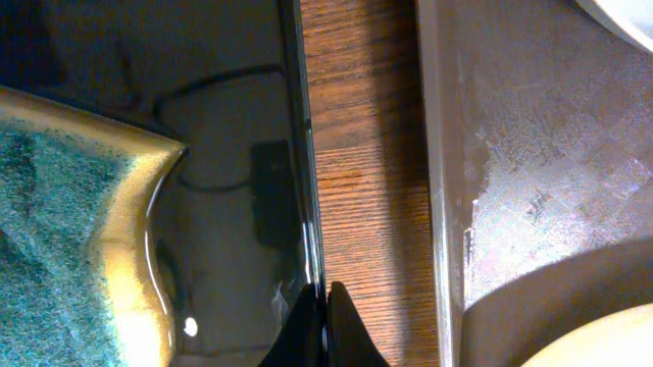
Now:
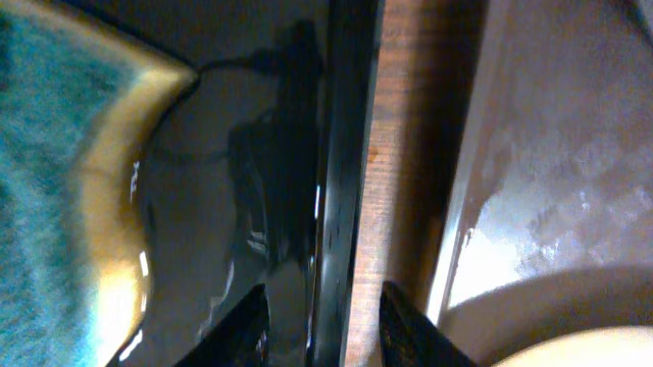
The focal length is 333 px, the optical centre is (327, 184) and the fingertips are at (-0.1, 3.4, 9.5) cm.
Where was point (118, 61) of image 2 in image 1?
[116, 154]
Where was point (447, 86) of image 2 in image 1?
[411, 102]
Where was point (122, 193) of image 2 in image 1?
[137, 252]
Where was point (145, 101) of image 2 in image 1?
[143, 177]
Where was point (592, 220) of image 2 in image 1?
[590, 199]
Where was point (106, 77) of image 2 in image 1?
[107, 170]
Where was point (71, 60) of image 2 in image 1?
[79, 161]
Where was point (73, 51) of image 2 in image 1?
[80, 153]
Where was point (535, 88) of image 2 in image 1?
[495, 87]
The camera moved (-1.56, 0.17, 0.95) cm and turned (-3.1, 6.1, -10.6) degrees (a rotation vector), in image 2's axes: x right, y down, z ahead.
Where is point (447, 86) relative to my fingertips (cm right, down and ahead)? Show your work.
Same point in image 1: (411, 102)
Lens distortion: small
With the camera's turn undone = (411, 102) rotated by (3.1, -6.1, 10.6) degrees = (390, 98)
Disparity in x = 390 − 447 = -57 px
Pixels from centre = 390 − 327 = 63 px
Depth = (focal length × move right − pixels from centre × move ahead) / disparity = (333 × (-1.56) − 63 × 0.95) / (-57) = (-519.48 − 59.85) / (-57) = -579.33 / (-57) = 10.2 cm
Right of the camera = (x − centre x) × depth / focal length = (447 − 327) × 10.2 / 333 = 3.7 cm
Down from the camera = (y − centre y) × depth / focal length = (86 − 184) × 10.2 / 333 = -3.0 cm
Offset = (right, down, depth) − fingertips = (3.7, -3.0, 10.2) − (-0.1, 3.4, 9.5) = (3.8, -6.4, 0.7) cm
Would the fingertips close on that exact spot? no
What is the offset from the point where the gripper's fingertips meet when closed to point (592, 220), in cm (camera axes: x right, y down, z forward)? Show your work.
Same point in image 1: (590, 199)
Lens distortion: small
With the camera's turn undone = (590, 199) rotated by (3.1, -6.1, 10.6) degrees = (531, 222)
Disparity in x = 531 − 592 = -61 px
Pixels from centre = 531 − 327 = 204 px
Depth = (focal length × move right − pixels from centre × move ahead) / disparity = (333 × (-1.56) − 204 × 0.95) / (-61) = (-519.48 − 193.8) / (-61) = -713.28 / (-61) = 11.7 cm
Right of the camera = (x − centre x) × depth / focal length = (592 − 327) × 11.7 / 333 = 9.3 cm
Down from the camera = (y − centre y) × depth / focal length = (220 − 184) × 11.7 / 333 = 1.3 cm
Offset = (right, down, depth) − fingertips = (9.3, 1.3, 11.7) − (-0.1, 3.4, 9.5) = (9.4, -2.1, 2.2) cm
Would the fingertips close on that exact spot? no
